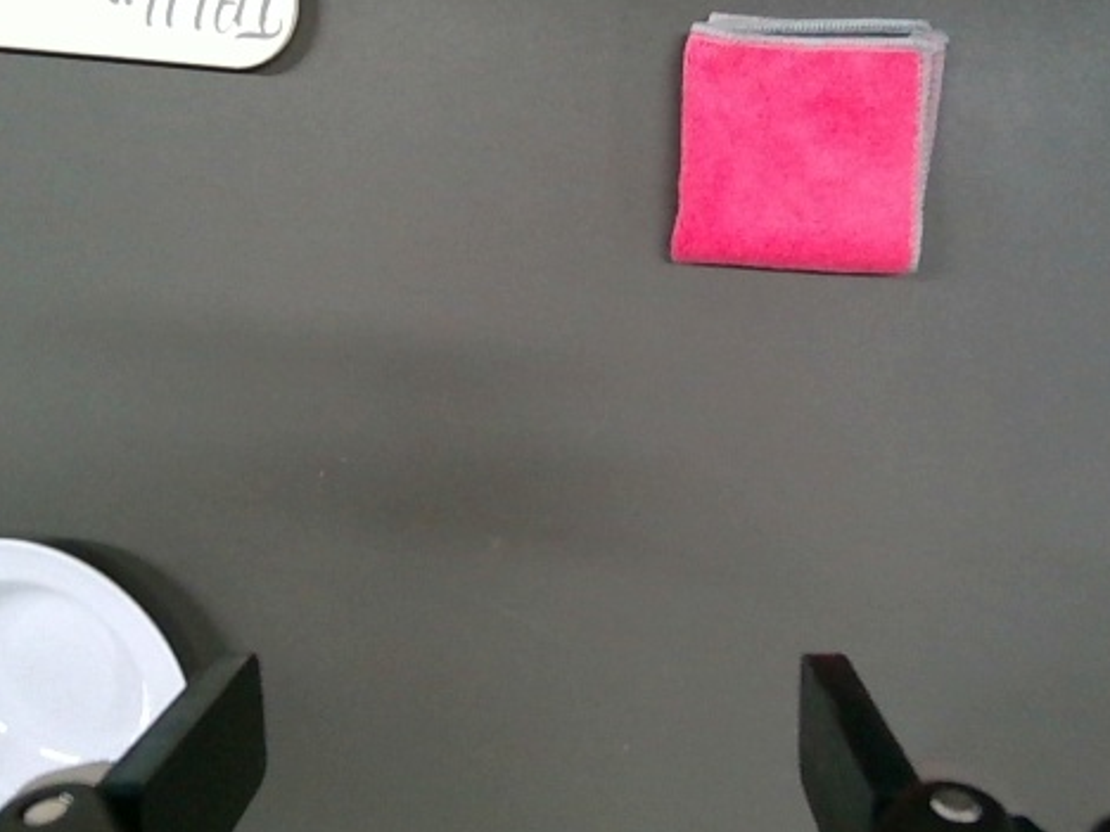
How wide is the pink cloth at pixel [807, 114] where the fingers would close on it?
117mm.
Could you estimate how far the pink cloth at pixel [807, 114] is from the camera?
445mm.
